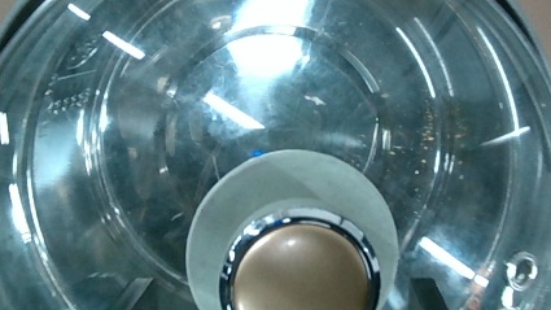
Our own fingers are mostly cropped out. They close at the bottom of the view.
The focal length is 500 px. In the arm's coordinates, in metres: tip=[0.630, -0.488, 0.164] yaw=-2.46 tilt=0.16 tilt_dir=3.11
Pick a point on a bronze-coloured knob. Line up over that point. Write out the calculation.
Bronze-coloured knob: at (300, 288)
Spot straight below the gripper: (283, 295)
Offset right in the image ≈ 0.004 m
Offset up in the image ≈ 0.019 m
Image right, in the arm's axes = (cos(yaw), sin(yaw)) = (cos(-2.46), sin(-2.46)) = (-0.777, -0.630)
Image up, in the arm's axes = (-sin(yaw), cos(yaw)) = (0.630, -0.777)
Move = offset right × image right + offset up × image up = 0.004 × (-0.777, -0.630) + 0.019 × (0.630, -0.777) = (0.009, -0.017) m
New position = tip + move = (0.630, -0.488) + (0.009, -0.017) = (0.639, -0.505) m
Distance to move = √(0.009² + (-0.017)²) = 0.019 m
Lined up to begin with (within 0.02 m)? 0.019 < 0.02, so yes
